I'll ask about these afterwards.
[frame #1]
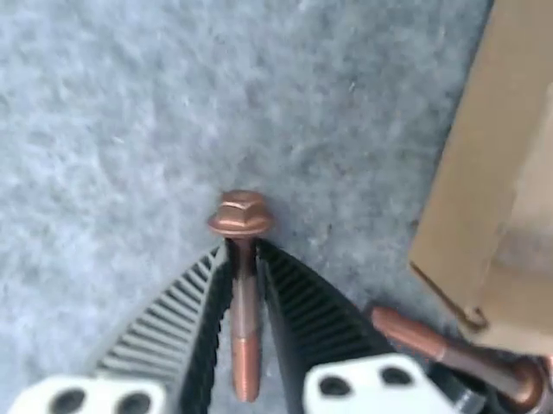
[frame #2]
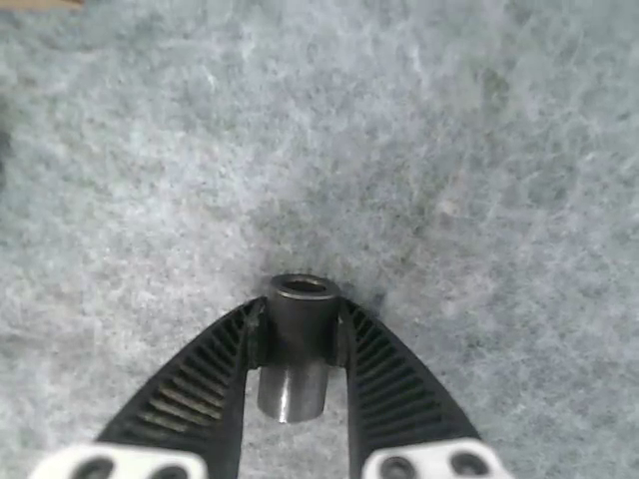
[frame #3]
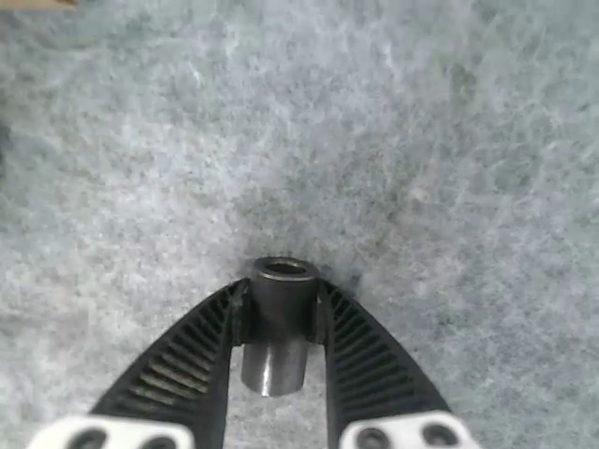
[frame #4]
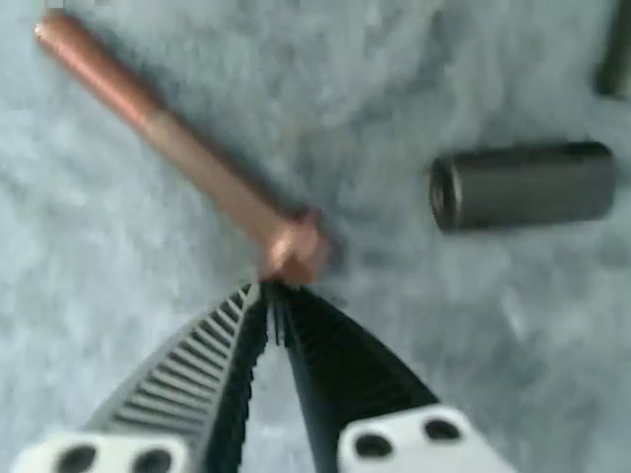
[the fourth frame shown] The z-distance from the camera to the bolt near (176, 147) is 11.0 centimeters.
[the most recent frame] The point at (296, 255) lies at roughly 11.9 centimeters from the camera.
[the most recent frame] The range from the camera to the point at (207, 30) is 10.5 centimeters.
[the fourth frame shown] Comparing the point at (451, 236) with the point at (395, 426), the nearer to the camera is the point at (395, 426).
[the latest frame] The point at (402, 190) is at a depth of 11.9 centimeters.
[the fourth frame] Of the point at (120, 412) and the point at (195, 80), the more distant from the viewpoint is the point at (195, 80).
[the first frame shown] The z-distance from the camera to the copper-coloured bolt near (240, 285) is 12.5 centimeters.
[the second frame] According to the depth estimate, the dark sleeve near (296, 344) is 11.2 centimeters from the camera.
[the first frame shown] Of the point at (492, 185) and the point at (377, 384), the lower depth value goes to the point at (377, 384).
